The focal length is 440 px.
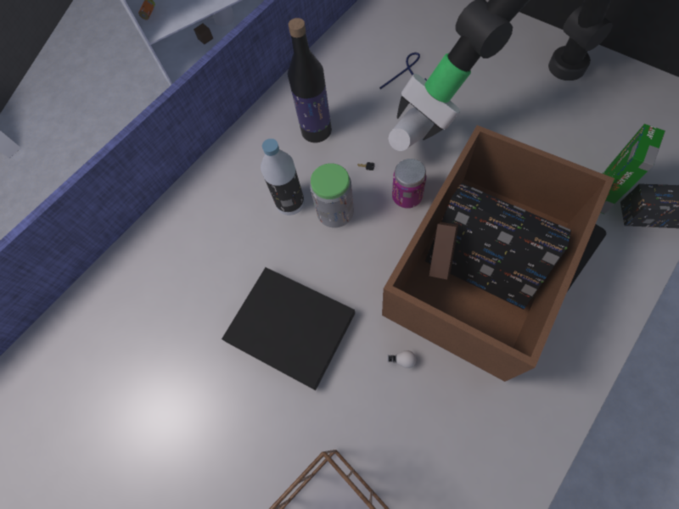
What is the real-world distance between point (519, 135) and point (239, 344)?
788 mm

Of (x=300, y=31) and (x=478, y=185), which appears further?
(x=478, y=185)

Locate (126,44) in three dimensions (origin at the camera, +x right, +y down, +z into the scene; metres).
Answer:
(-1.170, -1.156, 2.416)

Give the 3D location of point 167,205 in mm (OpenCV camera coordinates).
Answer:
(-403, -115, 1030)

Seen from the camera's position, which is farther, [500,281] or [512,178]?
[512,178]

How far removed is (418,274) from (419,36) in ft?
2.255

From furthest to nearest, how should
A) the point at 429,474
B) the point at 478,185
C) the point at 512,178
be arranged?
the point at 478,185, the point at 512,178, the point at 429,474

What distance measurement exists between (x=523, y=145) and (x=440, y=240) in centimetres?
24.5

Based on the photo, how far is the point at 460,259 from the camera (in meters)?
0.848

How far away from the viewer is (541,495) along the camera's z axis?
74.5 cm

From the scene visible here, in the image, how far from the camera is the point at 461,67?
81.4cm

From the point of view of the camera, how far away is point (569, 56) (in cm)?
104.6

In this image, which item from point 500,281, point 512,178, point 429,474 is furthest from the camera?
point 512,178

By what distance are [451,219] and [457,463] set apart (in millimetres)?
435

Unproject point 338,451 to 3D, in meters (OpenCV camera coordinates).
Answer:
(-0.002, 0.356, 0.791)

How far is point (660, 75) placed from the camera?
3.518 ft

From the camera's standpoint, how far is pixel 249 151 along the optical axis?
3.525ft

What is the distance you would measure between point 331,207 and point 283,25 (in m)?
0.507

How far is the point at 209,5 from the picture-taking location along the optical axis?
4.681 ft

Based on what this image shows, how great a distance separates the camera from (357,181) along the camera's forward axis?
1017 millimetres

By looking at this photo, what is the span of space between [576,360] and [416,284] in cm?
32.9

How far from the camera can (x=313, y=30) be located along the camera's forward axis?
1169 mm
